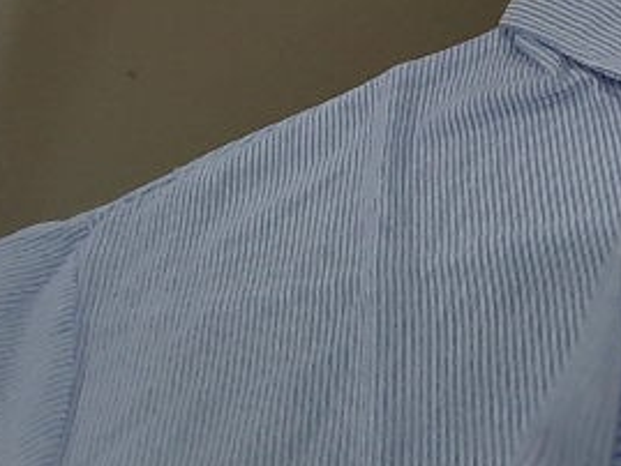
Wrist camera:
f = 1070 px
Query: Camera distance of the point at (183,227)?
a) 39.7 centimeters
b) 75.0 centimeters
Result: a
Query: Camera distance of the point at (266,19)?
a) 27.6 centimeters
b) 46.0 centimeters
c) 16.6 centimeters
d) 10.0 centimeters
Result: b
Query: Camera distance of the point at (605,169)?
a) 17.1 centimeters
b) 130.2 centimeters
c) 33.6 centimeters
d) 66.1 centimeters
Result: c
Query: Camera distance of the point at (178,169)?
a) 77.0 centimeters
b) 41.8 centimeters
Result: b
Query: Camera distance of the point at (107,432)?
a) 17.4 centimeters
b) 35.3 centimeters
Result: b
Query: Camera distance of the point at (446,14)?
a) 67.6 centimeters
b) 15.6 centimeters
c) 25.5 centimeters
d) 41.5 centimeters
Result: d
